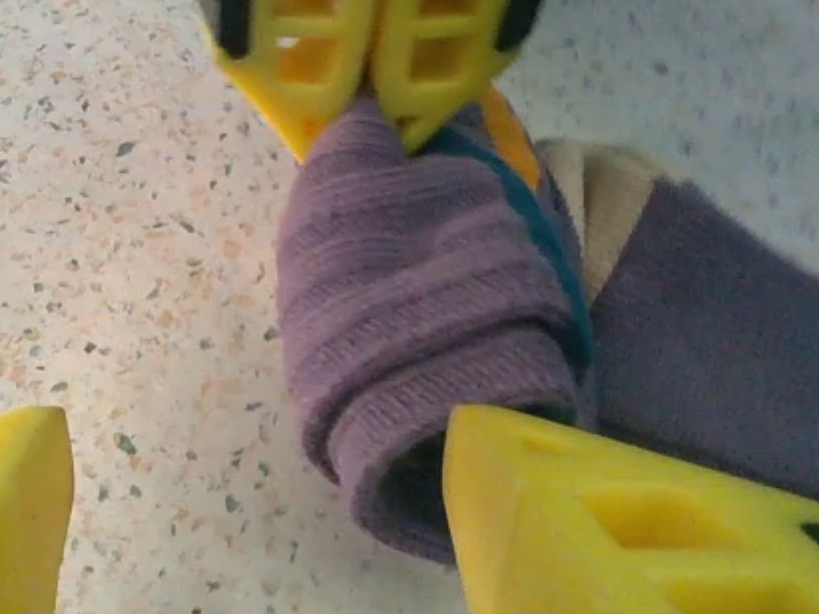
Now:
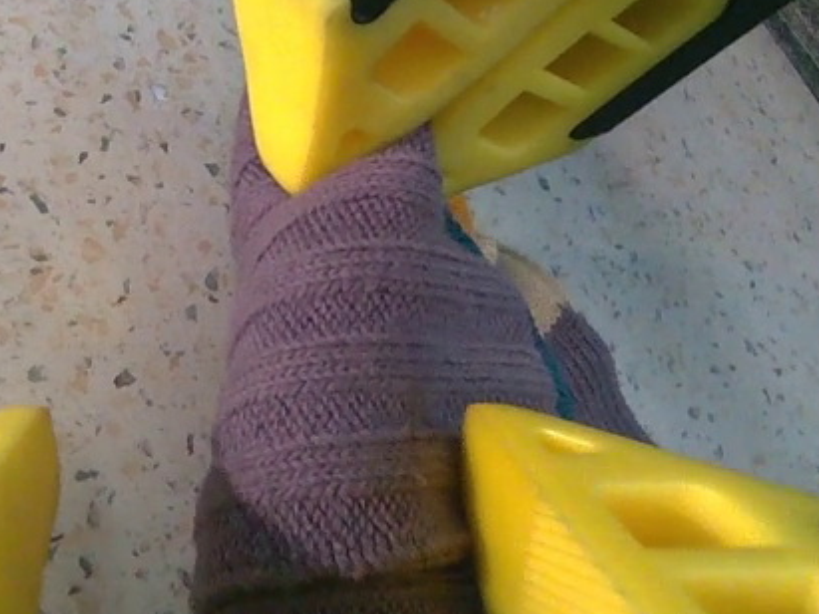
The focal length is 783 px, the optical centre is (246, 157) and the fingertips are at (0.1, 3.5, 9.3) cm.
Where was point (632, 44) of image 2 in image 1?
out of view
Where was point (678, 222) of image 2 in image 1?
out of view
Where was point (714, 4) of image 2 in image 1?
out of view
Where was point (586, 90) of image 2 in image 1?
[474, 15]
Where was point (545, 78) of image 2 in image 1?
[425, 24]
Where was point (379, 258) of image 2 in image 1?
[329, 194]
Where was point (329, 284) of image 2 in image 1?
[301, 224]
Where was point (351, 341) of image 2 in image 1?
[325, 256]
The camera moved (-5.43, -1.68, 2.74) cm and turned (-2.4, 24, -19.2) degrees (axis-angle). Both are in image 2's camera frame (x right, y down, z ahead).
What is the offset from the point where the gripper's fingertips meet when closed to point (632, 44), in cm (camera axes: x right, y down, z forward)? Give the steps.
In image 1: out of view, so can't triangulate
Depth by eye ~ 10.1 cm
Right of the camera = (x - centre x) * depth / focal length = (632 - 246) * 10.1 / 783 = 5.0 cm
Down from the camera = (y - centre y) * depth / focal length = (44 - 157) * 10.1 / 783 = -1.5 cm
Offset = (right, down, depth) - fingertips = (5.0, -1.5, 10.1) - (0.1, 3.5, 9.3) = (4.9, -5.0, 0.8) cm
Is that point where the fingertips would close? no
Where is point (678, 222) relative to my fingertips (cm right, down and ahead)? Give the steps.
In image 1: out of view, so can't triangulate
Depth by eye ~ 21.3 cm
Right of the camera ~ 11.9 cm
Down from the camera ~ 1.8 cm
Offset = (right, down, depth) - fingertips = (11.9, 1.8, 21.3) - (0.1, 3.5, 9.3) = (11.8, -1.7, 12.0) cm
Is that point where the fingertips would close? no
